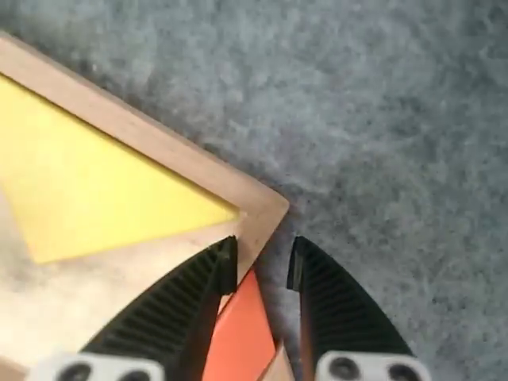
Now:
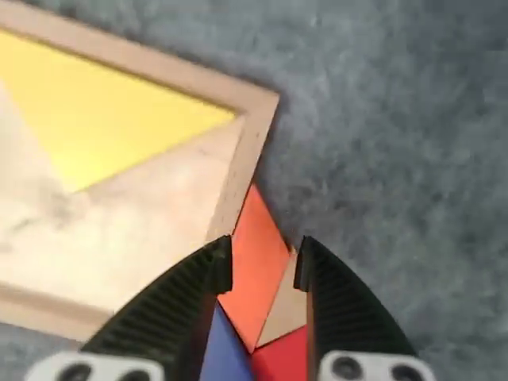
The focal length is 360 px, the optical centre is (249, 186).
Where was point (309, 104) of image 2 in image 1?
[423, 192]
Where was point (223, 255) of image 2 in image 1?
on the gripper
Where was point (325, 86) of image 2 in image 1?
[443, 174]
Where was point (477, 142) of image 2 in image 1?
out of view
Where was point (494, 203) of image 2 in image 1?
out of view
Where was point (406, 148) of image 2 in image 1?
out of view
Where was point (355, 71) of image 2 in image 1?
[480, 160]
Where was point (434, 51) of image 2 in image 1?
out of view
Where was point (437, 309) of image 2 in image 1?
out of view
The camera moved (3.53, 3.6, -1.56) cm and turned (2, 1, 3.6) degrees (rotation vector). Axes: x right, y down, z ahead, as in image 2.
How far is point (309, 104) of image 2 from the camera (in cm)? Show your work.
Match in image 1: (423, 192)
Lens distortion: small
With the camera's turn undone = (423, 192) rotated by (-2, -1, -3.6) degrees = (416, 194)
Shift in x = 416 - 309 = 107 px
Pixels from centre = 416 - 249 = 167 px
Depth = (focal length * move right - pixels from centre * move ahead) / shift = (360 * 3.53 - 167 * (-1.56)) / 107 = (1270.8 - (-260.52)) / 107 = 1531.32 / 107 = 14.3 cm
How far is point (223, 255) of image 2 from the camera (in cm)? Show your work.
Match in image 1: it moves with the camera, so can't triangulate
Depth by eye: about 11.3 cm
